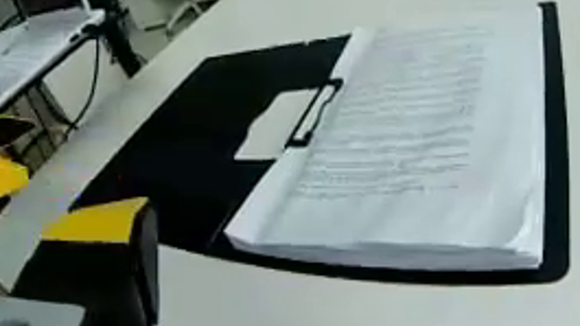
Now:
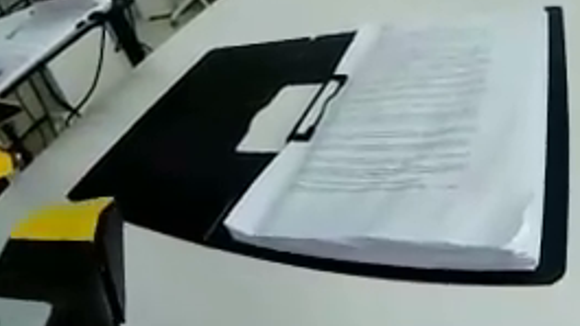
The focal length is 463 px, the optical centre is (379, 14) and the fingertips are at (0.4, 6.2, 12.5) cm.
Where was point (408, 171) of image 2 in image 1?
[406, 173]
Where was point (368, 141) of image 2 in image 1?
[366, 144]
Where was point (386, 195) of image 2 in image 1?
[385, 198]
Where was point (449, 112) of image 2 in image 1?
[446, 112]
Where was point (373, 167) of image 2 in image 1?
[371, 170]
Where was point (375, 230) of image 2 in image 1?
[376, 234]
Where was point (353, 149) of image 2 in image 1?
[351, 153]
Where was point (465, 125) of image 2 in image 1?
[462, 125]
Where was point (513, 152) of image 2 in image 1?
[511, 150]
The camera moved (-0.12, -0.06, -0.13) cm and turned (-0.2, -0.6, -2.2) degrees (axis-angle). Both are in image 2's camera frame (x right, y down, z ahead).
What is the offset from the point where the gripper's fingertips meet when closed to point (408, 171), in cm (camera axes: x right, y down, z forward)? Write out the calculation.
Same point in image 1: (406, 173)
Lens distortion: small
Without the rotation = (406, 173) rotated by (0.2, 0.6, 2.2) degrees = (405, 172)
Disparity in x = 405 − 408 = -3 px, too small to triangulate
Depth by eye ≈ 30.4 cm
Right of the camera ≈ 1.9 cm
Down from the camera ≈ 10.8 cm
From the fingertips = (right, down, depth) − fingertips = (1.9, 10.8, 30.4) − (0.4, 6.2, 12.5) = (1.5, 4.6, 17.9) cm
Would closing now pinch that exact spot? no
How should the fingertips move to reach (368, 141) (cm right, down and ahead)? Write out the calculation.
Same point in image 1: (366, 144)
Lens distortion: small
Without the rotation = (366, 144) rotated by (0.2, 0.6, 2.2) degrees = (366, 142)
Disparity in x = 366 − 368 = -2 px, too small to triangulate
Depth by eye ≈ 35.1 cm
Right of the camera ≈ -0.9 cm
Down from the camera ≈ 9.8 cm
From the fingertips = (right, down, depth) − fingertips = (-0.9, 9.8, 35.1) − (0.4, 6.2, 12.5) = (-1.3, 3.6, 22.6) cm
Would closing now pinch that exact spot? no
